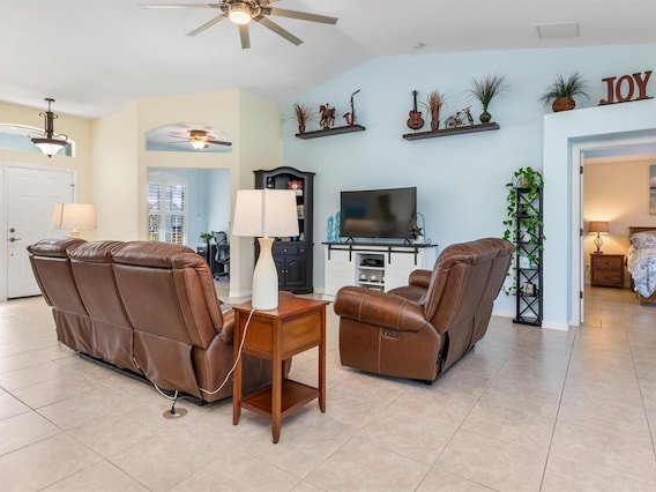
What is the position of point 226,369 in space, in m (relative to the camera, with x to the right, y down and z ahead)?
(-0.62, 0.76, 2.54)

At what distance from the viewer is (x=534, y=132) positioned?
16.3 ft

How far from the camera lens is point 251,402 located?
7.83ft

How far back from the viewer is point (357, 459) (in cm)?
202

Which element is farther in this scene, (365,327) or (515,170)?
(515,170)

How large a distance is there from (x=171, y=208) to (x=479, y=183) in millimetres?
7407

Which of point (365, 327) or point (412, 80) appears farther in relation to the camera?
point (412, 80)

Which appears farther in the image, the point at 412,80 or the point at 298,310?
the point at 412,80

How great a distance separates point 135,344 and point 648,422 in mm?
3255

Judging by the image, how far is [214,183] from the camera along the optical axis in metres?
10.3

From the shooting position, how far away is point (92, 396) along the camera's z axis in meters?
2.79

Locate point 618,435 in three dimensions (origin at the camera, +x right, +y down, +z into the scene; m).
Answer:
(1.60, 1.05, 2.19)

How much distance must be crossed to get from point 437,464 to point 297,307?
1064 millimetres

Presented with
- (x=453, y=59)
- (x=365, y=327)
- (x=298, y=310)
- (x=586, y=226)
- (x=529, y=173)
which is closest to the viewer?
(x=298, y=310)

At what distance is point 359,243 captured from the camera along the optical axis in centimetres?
614

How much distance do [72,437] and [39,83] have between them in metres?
5.37

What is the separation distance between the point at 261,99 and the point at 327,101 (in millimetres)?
1092

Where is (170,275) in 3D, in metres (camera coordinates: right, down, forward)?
(-0.87, 0.16, 2.29)

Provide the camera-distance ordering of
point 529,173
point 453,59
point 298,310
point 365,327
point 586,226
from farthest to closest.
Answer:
point 586,226 → point 453,59 → point 529,173 → point 365,327 → point 298,310

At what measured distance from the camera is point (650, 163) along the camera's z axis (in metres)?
7.42

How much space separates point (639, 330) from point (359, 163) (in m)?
4.21

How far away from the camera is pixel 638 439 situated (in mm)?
2149

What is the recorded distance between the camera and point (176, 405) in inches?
104
